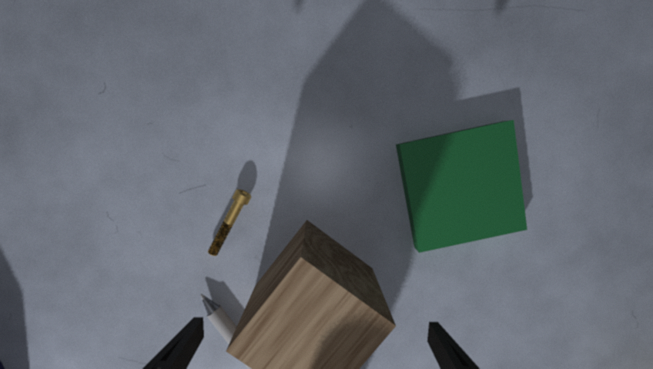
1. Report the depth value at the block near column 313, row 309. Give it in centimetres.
12.5
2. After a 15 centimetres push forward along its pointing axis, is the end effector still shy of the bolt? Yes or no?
No.
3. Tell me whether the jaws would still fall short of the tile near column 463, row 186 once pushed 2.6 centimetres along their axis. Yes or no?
Yes.
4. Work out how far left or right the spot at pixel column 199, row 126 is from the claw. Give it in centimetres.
left 6.6
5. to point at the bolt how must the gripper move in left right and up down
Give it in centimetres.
left 4.9 and up 2.4
